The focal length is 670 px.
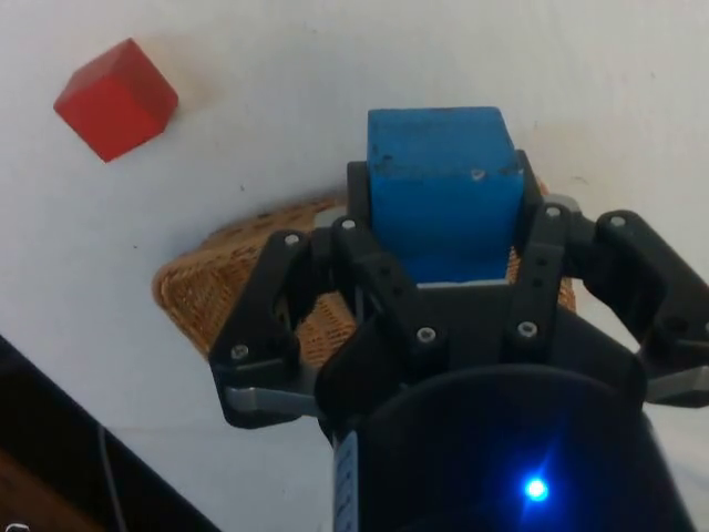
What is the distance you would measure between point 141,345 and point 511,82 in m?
0.413

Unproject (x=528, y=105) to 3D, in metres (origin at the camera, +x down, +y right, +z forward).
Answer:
(-0.120, 0.120, 0.470)

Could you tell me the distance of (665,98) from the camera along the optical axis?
1.526ft

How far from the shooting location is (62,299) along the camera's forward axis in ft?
1.992

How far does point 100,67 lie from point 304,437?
46.2 centimetres

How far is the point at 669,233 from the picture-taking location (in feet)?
1.793

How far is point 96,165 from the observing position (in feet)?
1.668

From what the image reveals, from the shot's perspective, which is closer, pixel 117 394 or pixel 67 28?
pixel 67 28

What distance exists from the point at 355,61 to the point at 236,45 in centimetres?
7.8

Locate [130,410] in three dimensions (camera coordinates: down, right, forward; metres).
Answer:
(0.141, -0.241, 0.720)

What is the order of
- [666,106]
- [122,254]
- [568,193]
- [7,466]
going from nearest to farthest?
[666,106], [568,193], [122,254], [7,466]

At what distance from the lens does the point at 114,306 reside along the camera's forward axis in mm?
612

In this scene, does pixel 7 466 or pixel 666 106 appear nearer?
pixel 666 106

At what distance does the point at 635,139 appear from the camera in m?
0.487

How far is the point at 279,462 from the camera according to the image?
0.789m

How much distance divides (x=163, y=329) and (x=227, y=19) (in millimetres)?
309

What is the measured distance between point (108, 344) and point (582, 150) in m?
0.458

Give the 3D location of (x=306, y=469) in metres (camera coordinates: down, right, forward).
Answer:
(0.226, -0.059, 0.798)

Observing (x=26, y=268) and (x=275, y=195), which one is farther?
(x=26, y=268)

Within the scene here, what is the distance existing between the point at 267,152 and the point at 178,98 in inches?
2.82

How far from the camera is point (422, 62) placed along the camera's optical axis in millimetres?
449

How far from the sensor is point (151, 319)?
62.3cm

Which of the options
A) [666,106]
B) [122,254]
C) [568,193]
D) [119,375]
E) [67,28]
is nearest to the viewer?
[67,28]
